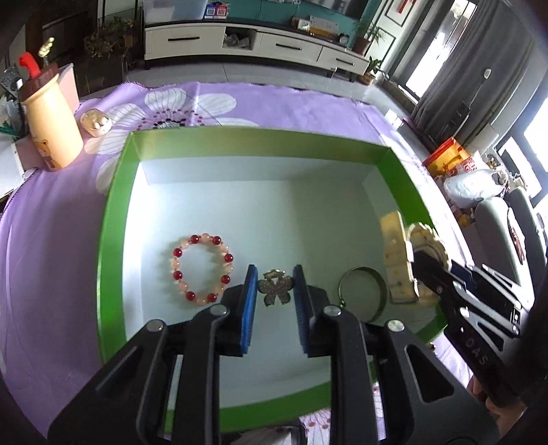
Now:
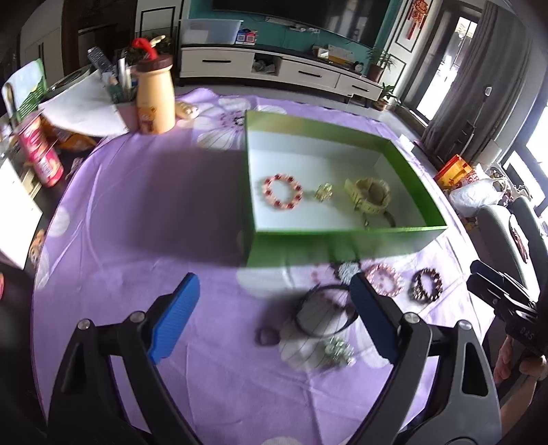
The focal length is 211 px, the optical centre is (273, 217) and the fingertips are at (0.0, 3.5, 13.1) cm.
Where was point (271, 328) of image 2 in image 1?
out of view
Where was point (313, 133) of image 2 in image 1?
[262, 149]
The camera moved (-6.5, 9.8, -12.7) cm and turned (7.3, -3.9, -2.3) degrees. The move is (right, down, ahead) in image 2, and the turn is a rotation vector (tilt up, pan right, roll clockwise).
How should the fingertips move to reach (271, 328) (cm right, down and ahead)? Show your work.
In image 1: out of view, so can't triangulate
Depth ≈ 18.4 cm
Right of the camera ≈ -0.3 cm
Down from the camera ≈ 10.8 cm
Offset = (right, down, depth) − fingertips = (-0.3, 10.8, 18.4) − (0.0, 3.5, 13.1) = (-0.3, 7.3, 5.3) cm
Between the fingers? no
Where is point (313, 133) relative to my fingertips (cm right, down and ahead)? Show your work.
In image 1: (262, 149)
Lens distortion: too large to triangulate
Depth ≈ 32.4 cm
Right of the camera ≈ 6.5 cm
Down from the camera ≈ -13.7 cm
Offset = (right, down, depth) − fingertips = (6.5, -13.7, 32.4) − (0.0, 3.5, 13.1) = (6.5, -17.2, 19.3) cm
Between the fingers? no
